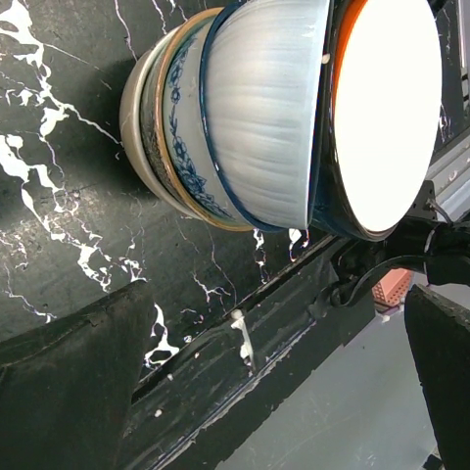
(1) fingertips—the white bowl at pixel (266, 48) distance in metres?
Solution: 0.094
